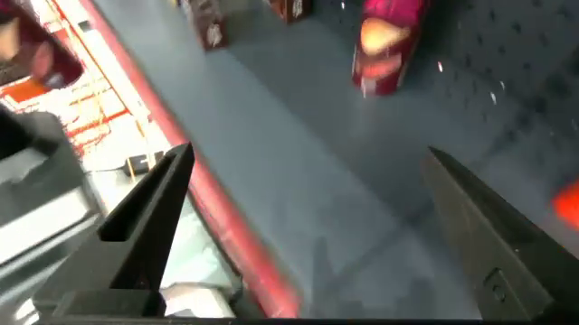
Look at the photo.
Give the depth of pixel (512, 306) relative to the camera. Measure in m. 0.072 m
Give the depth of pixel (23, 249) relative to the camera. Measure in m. 0.371 m
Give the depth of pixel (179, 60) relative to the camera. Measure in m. 0.459 m
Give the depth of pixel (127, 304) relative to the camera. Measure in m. 0.060 m
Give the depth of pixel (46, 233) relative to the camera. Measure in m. 0.379 m
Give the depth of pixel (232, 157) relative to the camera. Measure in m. 0.360 m
